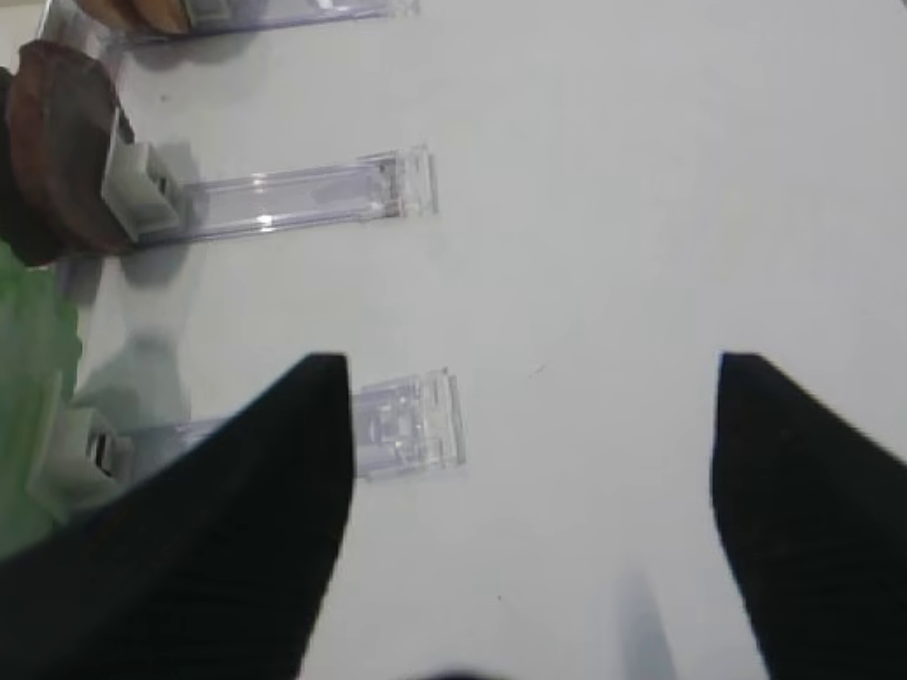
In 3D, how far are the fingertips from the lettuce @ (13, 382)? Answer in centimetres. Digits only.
20.8
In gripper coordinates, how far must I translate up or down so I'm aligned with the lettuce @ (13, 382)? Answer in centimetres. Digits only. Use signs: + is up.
-6.2
